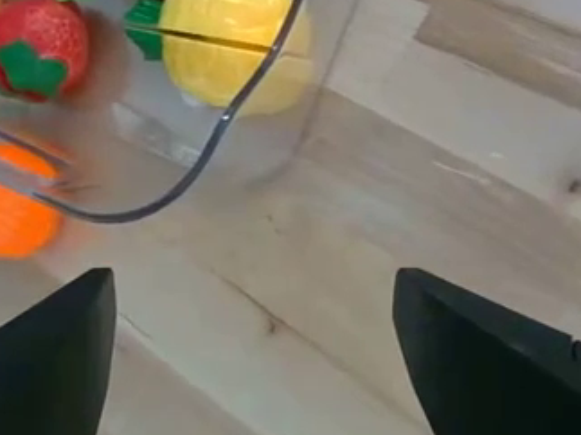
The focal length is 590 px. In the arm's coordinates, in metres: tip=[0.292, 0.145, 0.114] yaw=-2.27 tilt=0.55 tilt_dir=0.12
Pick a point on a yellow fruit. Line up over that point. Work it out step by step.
Yellow fruit: pixel (223, 6)
Going straight down, the gripper lands at: (376, 247)
Offset right in the image: about -0.042 m
Offset up in the image: about 0.082 m
Image right, in the arm's axes = (cos(yaw), sin(yaw)) = (cos(-2.27), sin(-2.27)) = (-0.644, -0.765)
Image up, in the arm's axes = (-sin(yaw), cos(yaw)) = (0.765, -0.644)
Move = offset right * image right + offset up * image up = -0.042 * (-0.644, -0.765) + 0.082 * (0.765, -0.644) = (0.090, -0.021) m
New position = tip + move = (0.292, 0.145) + (0.090, -0.021) = (0.382, 0.124) m
Distance to move = sqrt(0.090^2 + (-0.021)^2) = 0.092 m
Lined up to begin with (within 0.02 m)? 0.092 >= 0.02, so no
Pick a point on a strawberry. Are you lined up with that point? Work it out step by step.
Strawberry: pixel (35, 33)
Going straight down, the gripper lands at: (376, 247)
Offset right in the image: about -0.125 m
Offset up in the image: about 0.084 m
Image right, in the arm's axes = (cos(yaw), sin(yaw)) = (cos(-2.27), sin(-2.27)) = (-0.644, -0.765)
Image up, in the arm's axes = (-sin(yaw), cos(yaw)) = (0.765, -0.644)
Move = offset right * image right + offset up * image up = -0.125 * (-0.644, -0.765) + 0.084 * (0.765, -0.644) = (0.145, 0.042) m
New position = tip + move = (0.292, 0.145) + (0.145, 0.042) = (0.437, 0.187) m
Distance to move = sqrt(0.145^2 + 0.042^2) = 0.151 m
Lined up (within 0.02 m)? 0.151 >= 0.02, so no
